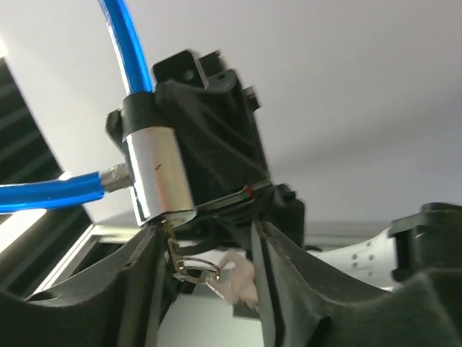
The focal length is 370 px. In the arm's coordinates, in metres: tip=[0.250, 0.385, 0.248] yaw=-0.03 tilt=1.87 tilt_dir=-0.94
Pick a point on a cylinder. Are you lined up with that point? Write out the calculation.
Cylinder: pixel (156, 173)
Spot straight below the gripper: (210, 213)
Gap right in the picture ≈ -0.006 m
Gap up in the picture ≈ -0.015 m, after correcting for the viewing angle (in raw pixels, the point is above the landing spot)
Picture right, in the arm's axes = (cos(yaw), sin(yaw)) = (cos(-0.03), sin(-0.03)) = (1.000, -0.030)
Picture up, in the arm's axes = (-sin(yaw), cos(yaw)) = (0.030, 1.000)
Move = gap right × picture right + gap up × picture up = -0.006 × (1.000, -0.030) + (-0.015) × (0.030, 1.000) = (-0.006, -0.015) m
Goal = tip + move = (0.250, 0.385) + (-0.006, -0.015) = (0.244, 0.370) m
Length of the move = √((-0.006)² + (-0.015)²) = 0.016 m
Lined up (within 0.02 m)? 0.016 < 0.02, so yes
